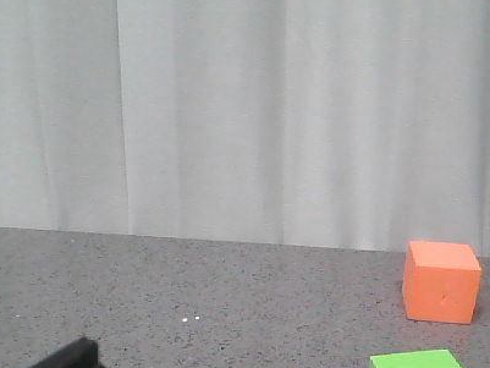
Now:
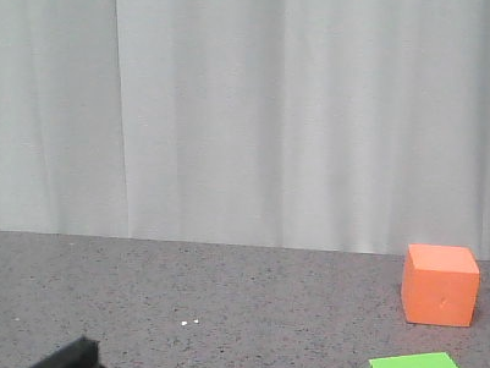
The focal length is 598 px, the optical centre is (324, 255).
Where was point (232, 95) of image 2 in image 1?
[233, 92]
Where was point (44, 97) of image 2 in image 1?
[44, 93]
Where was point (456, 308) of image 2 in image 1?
[457, 305]
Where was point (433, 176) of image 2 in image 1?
[434, 173]
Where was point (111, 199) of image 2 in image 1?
[112, 196]
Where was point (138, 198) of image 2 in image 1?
[139, 195]
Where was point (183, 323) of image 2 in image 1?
[184, 320]
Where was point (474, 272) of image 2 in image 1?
[476, 269]
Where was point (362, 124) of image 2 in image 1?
[363, 120]
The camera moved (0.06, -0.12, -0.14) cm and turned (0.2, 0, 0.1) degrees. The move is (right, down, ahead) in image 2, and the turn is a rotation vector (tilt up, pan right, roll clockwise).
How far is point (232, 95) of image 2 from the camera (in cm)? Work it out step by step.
Same point in image 1: (233, 92)
Lens distortion: small
Corrected for the turn = (233, 92) rotated by (-0.2, 0, -0.1) degrees = (233, 94)
Disparity in x = 233 − 232 = 1 px, too small to triangulate
Depth ≈ 66.0 cm
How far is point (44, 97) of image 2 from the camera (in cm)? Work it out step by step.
Same point in image 1: (44, 93)
Lens distortion: small
Corrected for the turn = (44, 93) rotated by (-0.2, 0, -0.1) degrees = (44, 96)
Disparity in y = 96 − 97 = -1 px, too small to triangulate
Depth ≈ 65.7 cm
